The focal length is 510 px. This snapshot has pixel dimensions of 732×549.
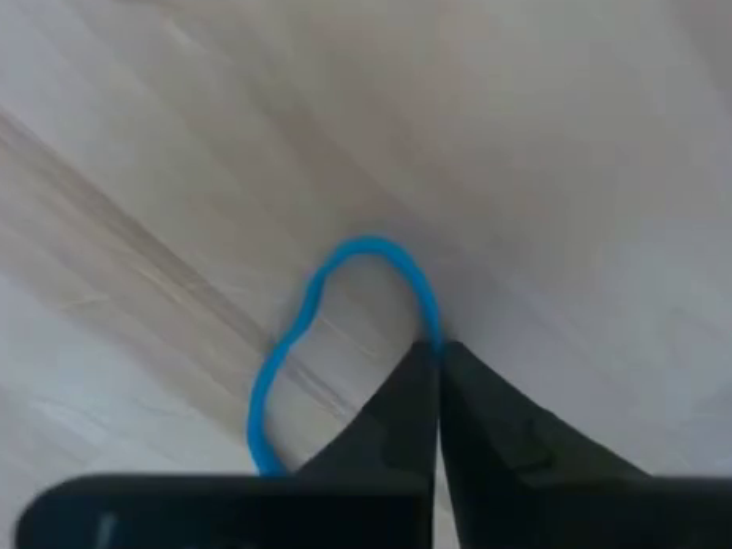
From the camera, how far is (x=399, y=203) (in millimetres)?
84

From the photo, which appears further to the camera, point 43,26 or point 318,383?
point 318,383

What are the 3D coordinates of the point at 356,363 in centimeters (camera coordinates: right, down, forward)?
(-0.2, 1.6, 9.6)

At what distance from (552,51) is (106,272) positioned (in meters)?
0.079

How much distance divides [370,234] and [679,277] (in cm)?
5.8

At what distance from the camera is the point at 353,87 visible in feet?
0.251

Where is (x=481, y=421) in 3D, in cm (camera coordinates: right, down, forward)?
(1.7, 2.1, 7.3)

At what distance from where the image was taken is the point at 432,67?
0.076 meters

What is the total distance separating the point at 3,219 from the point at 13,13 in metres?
0.030

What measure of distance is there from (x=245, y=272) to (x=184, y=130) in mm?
24

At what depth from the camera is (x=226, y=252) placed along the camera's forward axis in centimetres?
8.6

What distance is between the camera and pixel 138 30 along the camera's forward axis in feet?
0.236

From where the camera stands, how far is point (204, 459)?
4.06 inches

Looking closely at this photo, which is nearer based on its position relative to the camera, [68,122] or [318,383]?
[68,122]

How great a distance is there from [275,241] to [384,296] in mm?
21

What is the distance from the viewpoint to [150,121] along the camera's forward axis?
7.7 cm

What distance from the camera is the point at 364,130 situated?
0.079 meters

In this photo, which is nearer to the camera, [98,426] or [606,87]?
[606,87]

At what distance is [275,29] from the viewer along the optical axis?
2.87 inches

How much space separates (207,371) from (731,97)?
0.329 feet

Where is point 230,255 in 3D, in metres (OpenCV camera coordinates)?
(-0.022, -0.003, 0.086)
